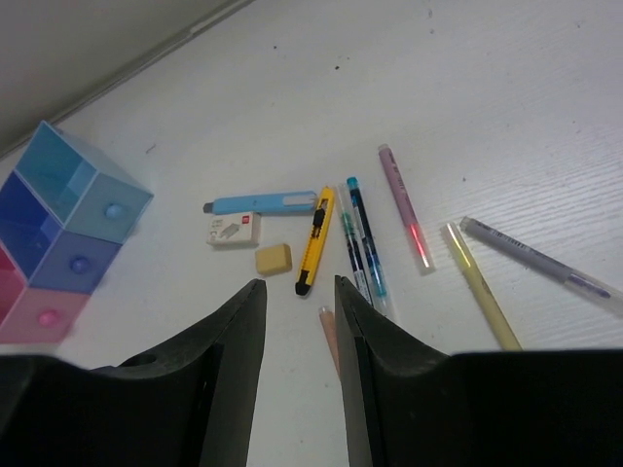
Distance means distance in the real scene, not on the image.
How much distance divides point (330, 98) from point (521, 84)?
0.173 m

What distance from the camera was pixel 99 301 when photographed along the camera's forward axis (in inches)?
18.33

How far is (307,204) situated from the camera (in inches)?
14.10

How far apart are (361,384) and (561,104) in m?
0.321

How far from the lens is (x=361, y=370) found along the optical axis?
66 millimetres

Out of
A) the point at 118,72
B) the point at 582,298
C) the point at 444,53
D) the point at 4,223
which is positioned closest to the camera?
the point at 582,298

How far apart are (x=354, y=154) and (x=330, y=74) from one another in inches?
3.95

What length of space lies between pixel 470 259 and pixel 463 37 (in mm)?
205

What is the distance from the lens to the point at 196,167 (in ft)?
1.476

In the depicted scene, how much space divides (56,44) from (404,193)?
1.797ft

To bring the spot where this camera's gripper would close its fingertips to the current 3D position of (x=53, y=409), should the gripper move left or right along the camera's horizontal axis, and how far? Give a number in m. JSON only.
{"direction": "left", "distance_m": 0.018}

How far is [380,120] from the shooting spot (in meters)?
0.360

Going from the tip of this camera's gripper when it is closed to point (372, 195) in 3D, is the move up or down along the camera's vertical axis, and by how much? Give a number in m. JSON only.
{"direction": "up", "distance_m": 0.056}

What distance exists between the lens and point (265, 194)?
15.60 inches

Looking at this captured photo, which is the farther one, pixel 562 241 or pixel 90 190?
pixel 90 190

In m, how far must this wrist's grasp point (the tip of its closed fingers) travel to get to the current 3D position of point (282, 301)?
0.212

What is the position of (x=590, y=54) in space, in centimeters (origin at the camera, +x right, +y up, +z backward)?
(21.5, 14.1, -29.4)

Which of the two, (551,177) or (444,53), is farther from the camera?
(444,53)

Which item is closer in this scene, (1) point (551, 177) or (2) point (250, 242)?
(1) point (551, 177)

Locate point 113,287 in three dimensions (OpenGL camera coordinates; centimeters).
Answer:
(-24.1, -6.1, -46.0)

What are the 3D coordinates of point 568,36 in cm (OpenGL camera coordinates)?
(20.4, 16.1, -30.5)

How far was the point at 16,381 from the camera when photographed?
32 millimetres

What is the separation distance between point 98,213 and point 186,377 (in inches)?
16.99

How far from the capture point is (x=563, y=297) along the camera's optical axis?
26.3cm

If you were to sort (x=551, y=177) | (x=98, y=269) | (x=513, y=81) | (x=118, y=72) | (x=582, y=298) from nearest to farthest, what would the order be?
(x=582, y=298) < (x=551, y=177) < (x=513, y=81) < (x=98, y=269) < (x=118, y=72)

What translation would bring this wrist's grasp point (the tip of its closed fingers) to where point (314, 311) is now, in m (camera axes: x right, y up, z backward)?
(0.007, -0.047, -0.191)

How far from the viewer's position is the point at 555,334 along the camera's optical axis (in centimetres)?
26.0
